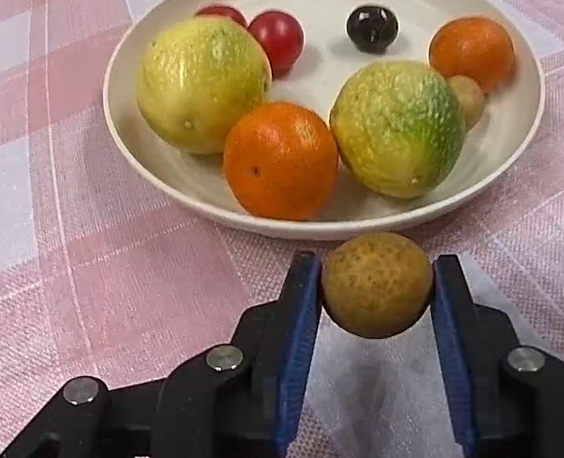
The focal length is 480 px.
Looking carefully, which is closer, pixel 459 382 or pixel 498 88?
pixel 459 382

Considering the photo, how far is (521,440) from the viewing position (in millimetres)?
66

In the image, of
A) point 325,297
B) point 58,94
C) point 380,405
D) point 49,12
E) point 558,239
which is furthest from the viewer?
point 49,12

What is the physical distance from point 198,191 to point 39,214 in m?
0.087

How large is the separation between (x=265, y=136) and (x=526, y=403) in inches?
5.16

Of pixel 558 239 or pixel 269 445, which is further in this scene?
pixel 558 239

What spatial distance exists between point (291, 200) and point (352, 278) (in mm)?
65

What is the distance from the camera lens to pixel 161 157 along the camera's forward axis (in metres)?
0.225

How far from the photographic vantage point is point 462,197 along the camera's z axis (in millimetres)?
171

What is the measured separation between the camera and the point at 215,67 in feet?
0.607

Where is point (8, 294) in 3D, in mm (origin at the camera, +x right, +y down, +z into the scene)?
(-128, 35, 197)

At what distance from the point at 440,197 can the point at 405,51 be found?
0.115 metres

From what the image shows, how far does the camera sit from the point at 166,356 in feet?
0.586

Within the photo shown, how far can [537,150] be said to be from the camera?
8.74 inches

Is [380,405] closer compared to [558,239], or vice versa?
[380,405]

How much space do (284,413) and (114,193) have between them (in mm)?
175

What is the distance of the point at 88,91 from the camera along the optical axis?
27.4 cm

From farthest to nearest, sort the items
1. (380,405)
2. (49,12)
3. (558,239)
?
(49,12), (558,239), (380,405)

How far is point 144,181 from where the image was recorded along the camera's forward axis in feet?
0.752

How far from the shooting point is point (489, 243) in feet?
0.638

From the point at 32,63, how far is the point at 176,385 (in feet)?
0.998

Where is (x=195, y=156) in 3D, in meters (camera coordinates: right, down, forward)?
(-0.042, -0.034, 0.228)

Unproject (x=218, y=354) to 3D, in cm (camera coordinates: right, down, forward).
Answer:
(-1.2, 2.4, 8.8)
